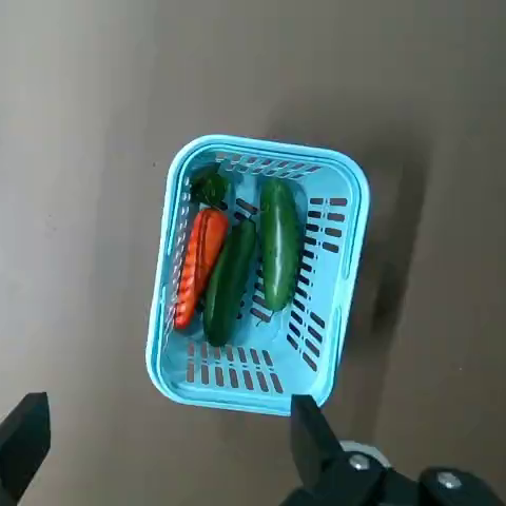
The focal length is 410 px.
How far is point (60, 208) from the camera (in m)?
0.546
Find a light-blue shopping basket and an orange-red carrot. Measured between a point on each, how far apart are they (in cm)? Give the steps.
Light-blue shopping basket: pixel (235, 373), depth ≈ 48.6 cm
Orange-red carrot: pixel (197, 263), depth ≈ 52.0 cm
Gap in the image plane ≈ 13.9 cm
Depth gap = 52.0 - 48.6 = 3.4 cm
Total distance = √(gap in the image plane² + depth gap²) = √(13.9² + 3.4²) = 14.3 cm
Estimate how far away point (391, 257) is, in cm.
56.2
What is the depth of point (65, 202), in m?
0.546
